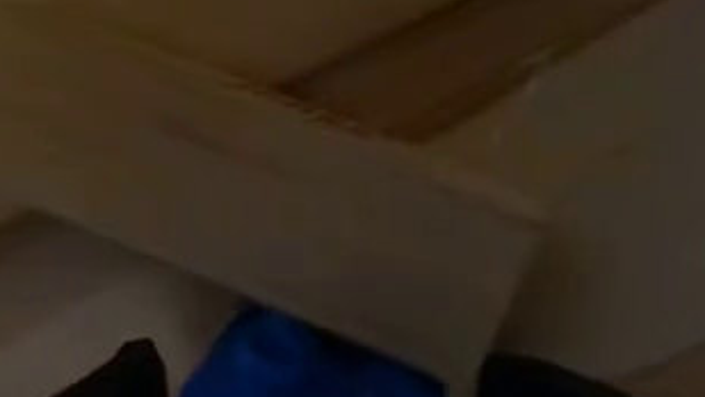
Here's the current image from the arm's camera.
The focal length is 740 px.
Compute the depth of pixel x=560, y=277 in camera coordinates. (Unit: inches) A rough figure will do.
about 4 in

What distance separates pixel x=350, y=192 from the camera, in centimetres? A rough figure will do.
about 9 cm

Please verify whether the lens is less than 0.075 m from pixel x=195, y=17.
nope

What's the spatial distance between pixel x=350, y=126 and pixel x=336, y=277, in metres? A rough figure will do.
about 0.02 m

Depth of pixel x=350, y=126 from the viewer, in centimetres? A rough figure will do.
about 10 cm

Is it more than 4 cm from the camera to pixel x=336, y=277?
yep

